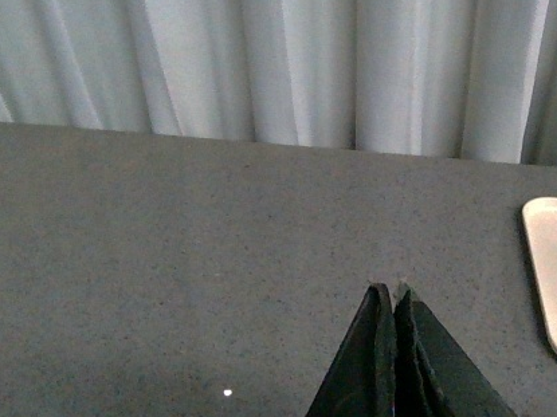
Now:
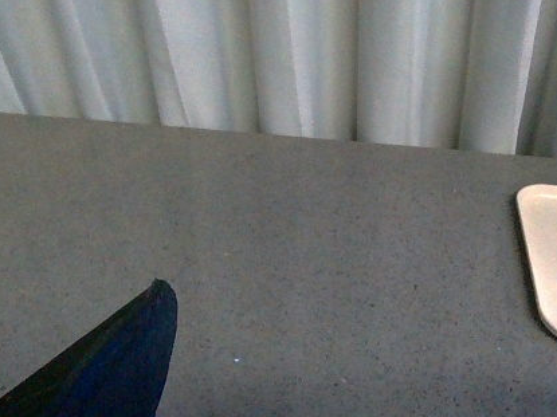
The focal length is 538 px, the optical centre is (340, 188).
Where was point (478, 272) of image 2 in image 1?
[483, 293]
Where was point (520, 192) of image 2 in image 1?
[525, 205]
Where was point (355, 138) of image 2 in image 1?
[353, 146]
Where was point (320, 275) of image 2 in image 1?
[316, 297]
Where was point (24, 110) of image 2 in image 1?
[11, 118]
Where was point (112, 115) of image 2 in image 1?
[101, 123]
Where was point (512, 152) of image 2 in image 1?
[516, 160]
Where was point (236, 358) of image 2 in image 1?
[227, 390]
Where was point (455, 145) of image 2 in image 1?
[458, 152]
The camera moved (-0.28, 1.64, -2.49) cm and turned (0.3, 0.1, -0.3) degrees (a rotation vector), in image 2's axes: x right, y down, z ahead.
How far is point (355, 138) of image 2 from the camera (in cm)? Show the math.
Same point in image 1: (353, 146)
Lens distortion: small
With the camera's turn undone = (353, 146) rotated by (-0.3, -0.1, 0.3) degrees = (352, 149)
Disparity in y = 149 - 138 = 11 px
Pixels from centre = 149 - 188 = -39 px
Depth = (focal length * move down - pixels from centre * move ahead) / disparity = (538 * 1.64 - (-39) * (-2.49)) / 11 = (882.32 - 97.11) / 11 = 785.21 / 11 = 71.4 cm
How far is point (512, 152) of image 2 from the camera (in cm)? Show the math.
Same point in image 1: (516, 160)
Lens distortion: small
With the camera's turn undone = (516, 160) rotated by (-0.3, -0.1, 0.3) degrees = (515, 164)
Disparity in y = 164 - 152 = 12 px
Pixels from centre = 164 - 188 = -24 px
Depth = (focal length * move down - pixels from centre * move ahead) / disparity = (538 * 1.64 - (-24) * (-2.49)) / 12 = (882.32 - 59.76) / 12 = 822.56 / 12 = 68.5 cm
